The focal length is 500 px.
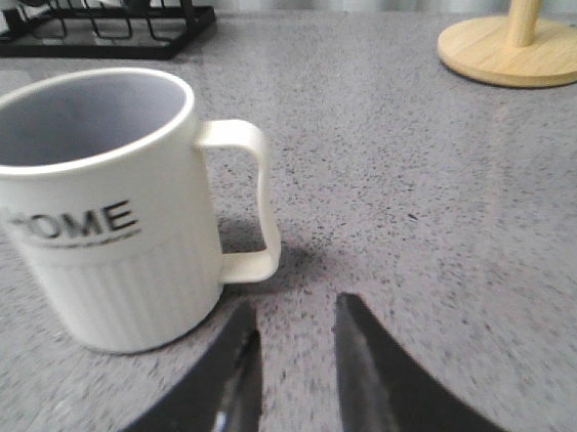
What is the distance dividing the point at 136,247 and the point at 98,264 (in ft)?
0.05

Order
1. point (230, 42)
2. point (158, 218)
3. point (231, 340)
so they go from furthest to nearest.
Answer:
1. point (230, 42)
2. point (158, 218)
3. point (231, 340)

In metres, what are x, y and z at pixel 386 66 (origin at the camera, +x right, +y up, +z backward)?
(0.085, 0.130, -0.430)

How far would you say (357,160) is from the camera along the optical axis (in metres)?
0.31

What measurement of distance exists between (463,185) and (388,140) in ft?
0.22

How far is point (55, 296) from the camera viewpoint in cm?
18.7

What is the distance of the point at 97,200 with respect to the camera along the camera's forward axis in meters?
0.15

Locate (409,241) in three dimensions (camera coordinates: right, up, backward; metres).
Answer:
(0.060, -0.012, -0.248)

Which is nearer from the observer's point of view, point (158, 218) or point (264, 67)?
point (158, 218)

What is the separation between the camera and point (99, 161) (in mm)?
144

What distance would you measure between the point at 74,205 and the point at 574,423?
175 millimetres

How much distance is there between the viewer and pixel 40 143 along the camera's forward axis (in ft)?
0.64

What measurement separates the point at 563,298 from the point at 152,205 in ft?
0.56

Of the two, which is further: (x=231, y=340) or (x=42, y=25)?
(x=42, y=25)

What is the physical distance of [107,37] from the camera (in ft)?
1.80

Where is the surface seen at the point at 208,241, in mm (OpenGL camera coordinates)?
(-31, -10, -194)

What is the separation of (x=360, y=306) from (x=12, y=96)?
152 mm

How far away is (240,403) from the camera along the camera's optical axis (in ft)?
0.34

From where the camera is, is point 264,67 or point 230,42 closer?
point 264,67

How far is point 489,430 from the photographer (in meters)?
0.07

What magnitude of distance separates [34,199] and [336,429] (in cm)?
12.1

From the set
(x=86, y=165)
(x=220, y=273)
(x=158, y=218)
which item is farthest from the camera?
(x=220, y=273)

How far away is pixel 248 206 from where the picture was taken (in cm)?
28.4
